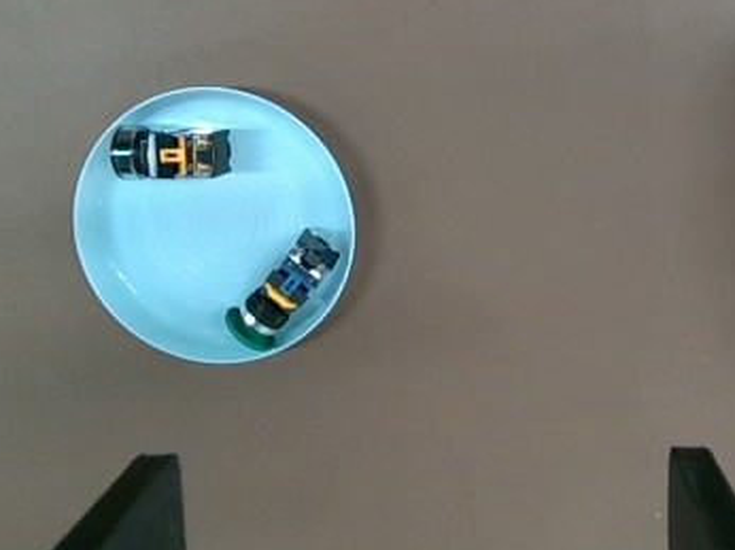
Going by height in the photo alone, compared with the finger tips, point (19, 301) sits higher.
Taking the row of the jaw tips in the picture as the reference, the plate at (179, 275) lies above it.
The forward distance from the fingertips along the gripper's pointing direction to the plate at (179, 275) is 385 mm.
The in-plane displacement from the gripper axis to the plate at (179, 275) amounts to 195 mm left and 52 mm down.
